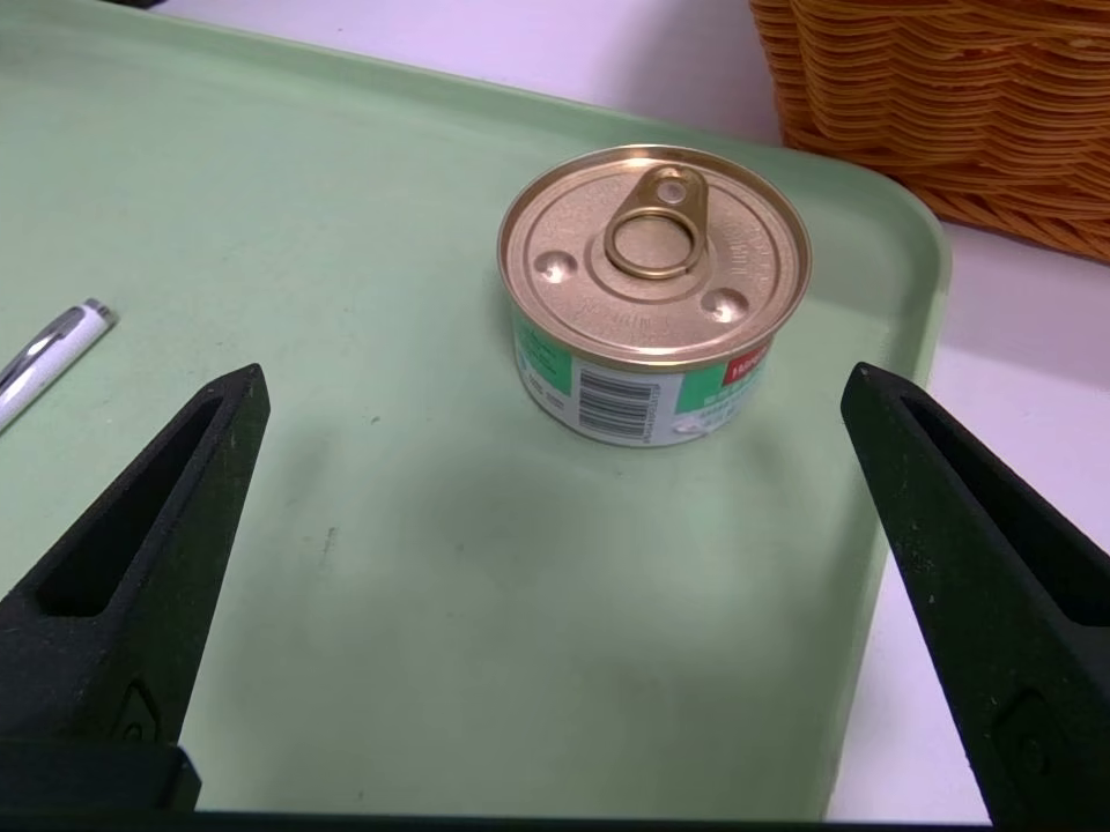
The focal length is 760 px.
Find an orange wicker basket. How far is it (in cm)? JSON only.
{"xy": [1029, 105], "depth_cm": 16.5}
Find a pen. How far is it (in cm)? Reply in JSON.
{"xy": [68, 336], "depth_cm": 20.6}
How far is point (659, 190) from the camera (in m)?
0.173
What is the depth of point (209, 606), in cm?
10.3
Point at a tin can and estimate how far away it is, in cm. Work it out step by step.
Location: (653, 250)
Opposite edges: (634, 145), (687, 440)
Size in the image = sqrt((687 - 634)^2 + (440 - 145)^2) = 300 px
Actual size ≈ 7.1 cm
Distance = focal length * actual size / size in the image = 760 * 7.1 / 300 = 18.0 cm
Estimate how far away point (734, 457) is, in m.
0.189
